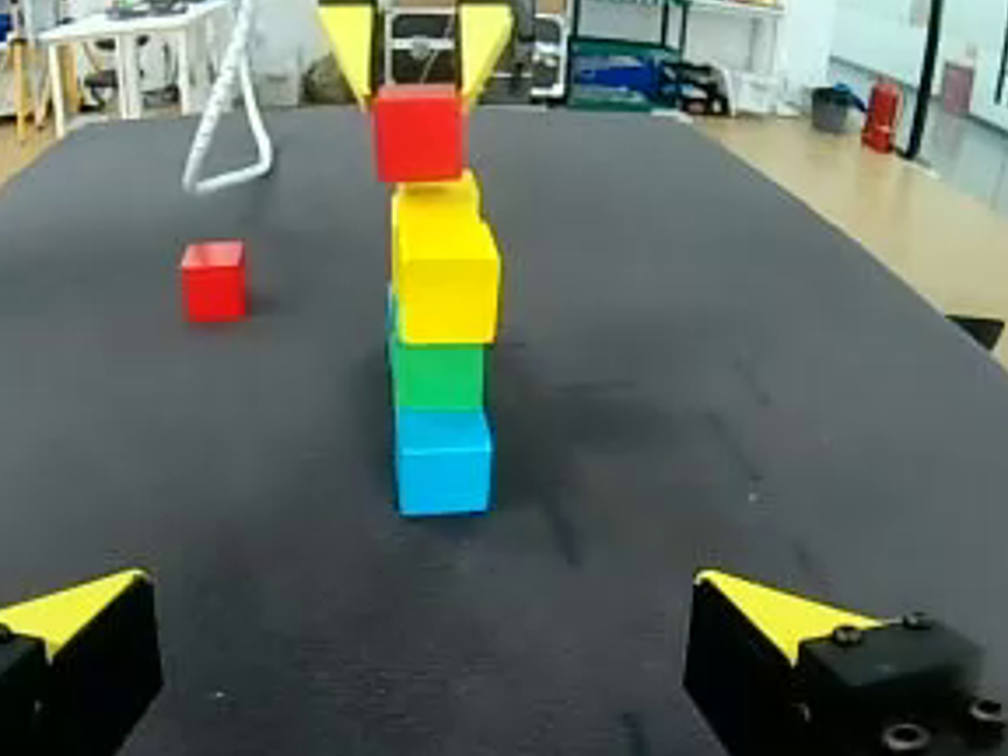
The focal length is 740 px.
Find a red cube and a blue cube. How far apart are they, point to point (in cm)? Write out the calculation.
Red cube: pixel (414, 120), depth ≈ 24.9 cm
Blue cube: pixel (446, 453), depth ≈ 23.7 cm
Difference across the image ≈ 11.2 cm
Depth difference = 24.9 − 23.7 = 1.2 cm
Distance = √(difference across the image² + depth difference²) = √(11.2² + 1.2²) = 11.3 cm
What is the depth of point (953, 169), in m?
3.606
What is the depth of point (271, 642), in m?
0.198
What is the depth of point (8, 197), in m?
0.527
